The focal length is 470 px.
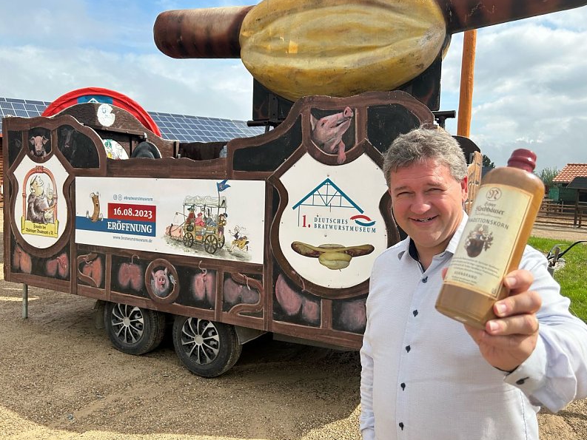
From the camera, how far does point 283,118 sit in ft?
14.9

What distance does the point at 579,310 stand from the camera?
19.7 feet

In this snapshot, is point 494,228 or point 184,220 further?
point 184,220

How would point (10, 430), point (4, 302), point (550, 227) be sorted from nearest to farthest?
point (10, 430) → point (4, 302) → point (550, 227)

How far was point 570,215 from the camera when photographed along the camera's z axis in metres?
21.3

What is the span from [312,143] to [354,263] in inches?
37.3

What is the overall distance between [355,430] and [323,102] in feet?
7.82

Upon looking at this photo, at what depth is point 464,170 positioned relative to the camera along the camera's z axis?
1421 millimetres

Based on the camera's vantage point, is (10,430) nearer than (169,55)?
Yes

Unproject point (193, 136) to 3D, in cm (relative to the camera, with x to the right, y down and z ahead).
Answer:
(-284, -238, 1325)

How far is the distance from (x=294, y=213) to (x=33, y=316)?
4395mm

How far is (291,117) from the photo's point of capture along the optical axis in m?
3.57

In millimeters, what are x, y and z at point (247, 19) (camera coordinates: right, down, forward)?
(-412, -1800, 4182)

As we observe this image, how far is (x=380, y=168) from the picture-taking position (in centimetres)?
326

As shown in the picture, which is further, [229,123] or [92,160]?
[229,123]

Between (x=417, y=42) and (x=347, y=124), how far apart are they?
91 centimetres

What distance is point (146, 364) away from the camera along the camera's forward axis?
447 centimetres

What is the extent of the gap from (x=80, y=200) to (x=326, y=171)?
2.74 metres

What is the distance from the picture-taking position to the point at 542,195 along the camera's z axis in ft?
3.05

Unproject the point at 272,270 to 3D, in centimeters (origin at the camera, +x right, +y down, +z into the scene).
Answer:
(-16, 40, 371)

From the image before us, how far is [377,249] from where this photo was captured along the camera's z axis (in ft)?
10.8

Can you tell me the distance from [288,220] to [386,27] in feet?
5.49

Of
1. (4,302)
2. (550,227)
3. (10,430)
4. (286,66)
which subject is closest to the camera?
(10,430)
